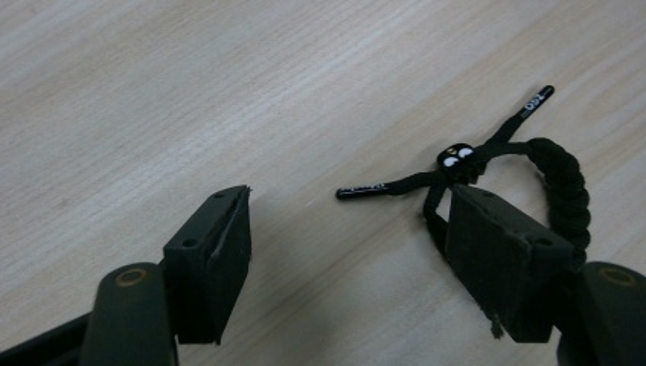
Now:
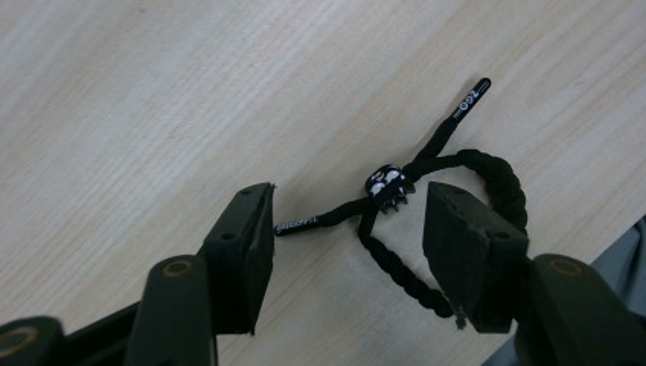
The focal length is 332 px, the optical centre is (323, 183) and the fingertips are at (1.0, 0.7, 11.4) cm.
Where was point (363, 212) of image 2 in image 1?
[431, 185]
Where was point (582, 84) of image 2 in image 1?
[630, 111]
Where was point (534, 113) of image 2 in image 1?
[588, 128]
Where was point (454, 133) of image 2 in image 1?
[518, 131]
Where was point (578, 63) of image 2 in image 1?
[626, 91]
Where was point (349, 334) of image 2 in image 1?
[395, 326]
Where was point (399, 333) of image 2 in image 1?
[449, 333]
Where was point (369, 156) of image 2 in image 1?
[438, 137]
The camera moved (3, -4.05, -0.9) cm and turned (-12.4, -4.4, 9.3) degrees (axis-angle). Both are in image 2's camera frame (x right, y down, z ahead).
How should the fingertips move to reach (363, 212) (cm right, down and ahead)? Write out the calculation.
In image 1: (431, 185)
Lens distortion: small
Corrected for the turn = (431, 185) rotated by (12.4, 4.4, -9.3) degrees = (456, 90)
Shift in y = 90 - 212 = -122 px
Pixels from centre = 90 - 183 = -93 px
Depth = (focal length × move down - pixels from centre × move ahead) / shift = (332 × (-4.05) - (-93) × (-0.9)) / (-122) = (-1344.6 - 83.7) / (-122) = -1428.3 / (-122) = 11.7 cm
Right of the camera = (x - centre x) × depth / focal length = (363 - 323) × 11.7 / 332 = 1.4 cm
Down from the camera = (y - centre y) × depth / focal length = (212 - 183) × 11.7 / 332 = 1.0 cm
Offset = (right, down, depth) - fingertips = (1.4, 1.0, 11.7) - (1.0, 0.7, 11.4) = (0.4, 0.3, 0.3) cm
Between the fingers? yes
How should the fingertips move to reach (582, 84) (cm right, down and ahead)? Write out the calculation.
In image 1: (630, 111)
Lens distortion: small
Corrected for the turn = (630, 111) rotated by (12.4, 4.4, -9.3) degrees = (690, -41)
Shift in y = -41 - 84 = -125 px
Pixels from centre = -41 - 183 = -224 px
Depth = (focal length × move down - pixels from centre × move ahead) / shift = (332 × (-4.05) - (-224) × (-0.9)) / (-125) = (-1344.6 - 201.6) / (-125) = -1546.2 / (-125) = 12.4 cm
Right of the camera = (x - centre x) × depth / focal length = (582 - 323) × 12.4 / 332 = 9.7 cm
Down from the camera = (y - centre y) × depth / focal length = (84 - 183) × 12.4 / 332 = -3.7 cm
Offset = (right, down, depth) - fingertips = (9.7, -3.7, 12.4) - (1.0, 0.7, 11.4) = (8.7, -4.4, 1.0) cm
Between the fingers? no
